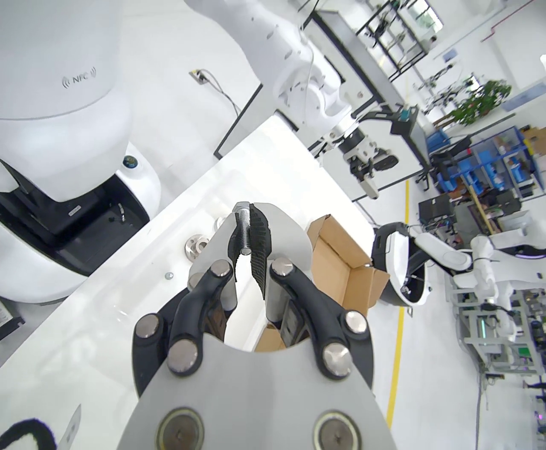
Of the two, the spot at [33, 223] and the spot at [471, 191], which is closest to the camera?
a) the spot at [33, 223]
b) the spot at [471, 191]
a) the spot at [33, 223]
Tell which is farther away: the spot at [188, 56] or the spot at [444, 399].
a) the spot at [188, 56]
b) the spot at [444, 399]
b) the spot at [444, 399]
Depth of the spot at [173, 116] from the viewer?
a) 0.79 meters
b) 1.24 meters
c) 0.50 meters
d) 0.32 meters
b) 1.24 meters
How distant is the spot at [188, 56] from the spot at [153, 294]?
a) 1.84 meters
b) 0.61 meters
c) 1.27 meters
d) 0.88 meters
a) 1.84 meters
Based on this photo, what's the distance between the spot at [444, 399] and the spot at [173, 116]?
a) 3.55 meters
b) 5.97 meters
a) 3.55 meters
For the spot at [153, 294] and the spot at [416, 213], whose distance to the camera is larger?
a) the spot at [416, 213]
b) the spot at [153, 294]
a) the spot at [416, 213]
